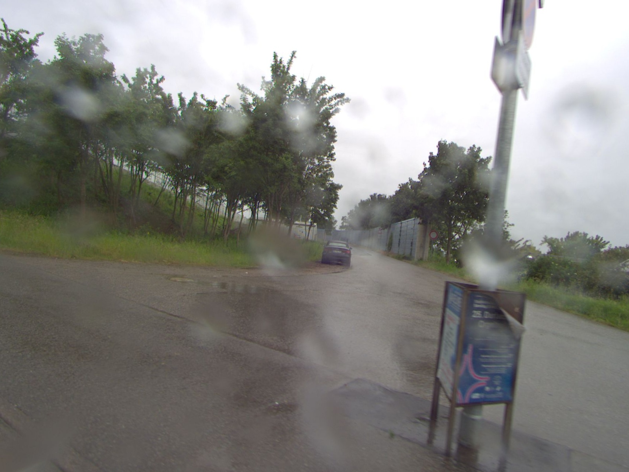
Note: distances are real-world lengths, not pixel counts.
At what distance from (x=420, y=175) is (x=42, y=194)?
95.7 ft

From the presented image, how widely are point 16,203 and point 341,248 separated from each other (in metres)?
21.9

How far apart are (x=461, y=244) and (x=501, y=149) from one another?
5895cm

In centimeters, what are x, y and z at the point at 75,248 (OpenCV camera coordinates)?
(-768, 41, 1292)

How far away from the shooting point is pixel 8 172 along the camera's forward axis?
30722 millimetres

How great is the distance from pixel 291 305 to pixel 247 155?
11.1 m

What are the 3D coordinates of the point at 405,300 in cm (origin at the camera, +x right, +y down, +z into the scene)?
(273, 185, 1138)

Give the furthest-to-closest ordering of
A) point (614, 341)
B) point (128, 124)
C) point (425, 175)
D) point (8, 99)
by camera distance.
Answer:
1. point (425, 175)
2. point (8, 99)
3. point (128, 124)
4. point (614, 341)

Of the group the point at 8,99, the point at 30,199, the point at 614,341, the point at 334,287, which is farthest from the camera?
the point at 30,199

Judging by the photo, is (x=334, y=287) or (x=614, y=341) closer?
(x=614, y=341)

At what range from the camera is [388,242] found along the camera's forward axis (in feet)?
186

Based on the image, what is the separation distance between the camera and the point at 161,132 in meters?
22.2

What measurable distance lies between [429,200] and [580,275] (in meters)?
11.6

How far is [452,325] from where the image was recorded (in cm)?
830

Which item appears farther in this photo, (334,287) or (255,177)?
(255,177)

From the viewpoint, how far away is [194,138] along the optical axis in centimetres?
2221

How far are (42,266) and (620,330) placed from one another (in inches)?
629

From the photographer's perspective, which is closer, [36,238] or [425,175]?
[36,238]

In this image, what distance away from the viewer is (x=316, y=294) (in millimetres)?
10710

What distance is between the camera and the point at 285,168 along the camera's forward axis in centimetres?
1749

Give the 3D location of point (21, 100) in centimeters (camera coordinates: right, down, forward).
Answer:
(-1983, -883, 2771)

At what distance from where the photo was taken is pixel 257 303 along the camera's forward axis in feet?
27.5

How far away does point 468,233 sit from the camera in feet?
197
